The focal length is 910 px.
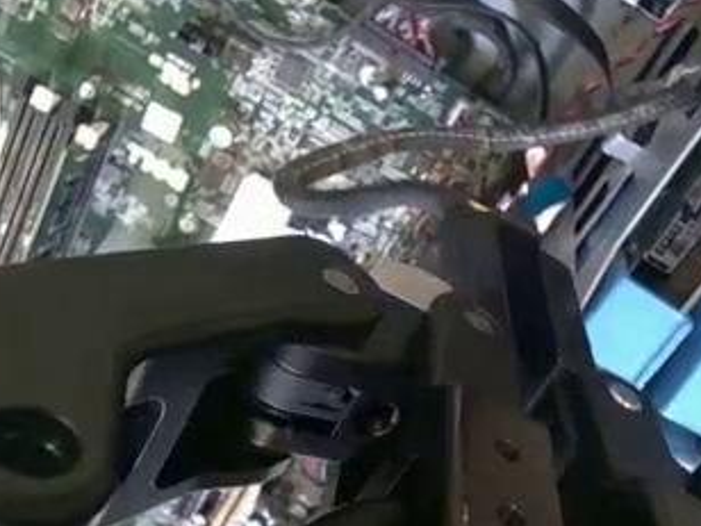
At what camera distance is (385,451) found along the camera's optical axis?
10.6 cm

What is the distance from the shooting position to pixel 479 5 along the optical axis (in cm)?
32.1

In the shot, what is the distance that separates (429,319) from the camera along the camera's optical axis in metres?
0.118

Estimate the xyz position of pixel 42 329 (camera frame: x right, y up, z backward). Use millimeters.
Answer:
(-27, -6, -84)

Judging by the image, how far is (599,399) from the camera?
0.119 m

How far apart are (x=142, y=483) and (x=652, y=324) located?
14.8cm

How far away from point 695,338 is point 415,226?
153mm

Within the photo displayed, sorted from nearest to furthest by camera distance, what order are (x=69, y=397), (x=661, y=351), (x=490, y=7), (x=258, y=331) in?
(x=69, y=397) < (x=258, y=331) < (x=661, y=351) < (x=490, y=7)

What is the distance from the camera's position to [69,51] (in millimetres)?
368

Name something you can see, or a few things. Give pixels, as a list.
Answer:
- braided wire (431,137)

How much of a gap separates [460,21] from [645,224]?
0.136 meters

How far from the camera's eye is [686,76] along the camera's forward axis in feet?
0.721

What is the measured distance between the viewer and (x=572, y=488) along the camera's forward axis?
0.366 ft

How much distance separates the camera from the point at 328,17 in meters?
0.338

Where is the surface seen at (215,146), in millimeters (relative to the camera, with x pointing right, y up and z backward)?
(-52, 45, -369)

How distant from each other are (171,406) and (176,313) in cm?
1.1

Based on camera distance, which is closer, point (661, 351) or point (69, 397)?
point (69, 397)

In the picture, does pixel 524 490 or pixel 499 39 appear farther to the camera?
pixel 499 39
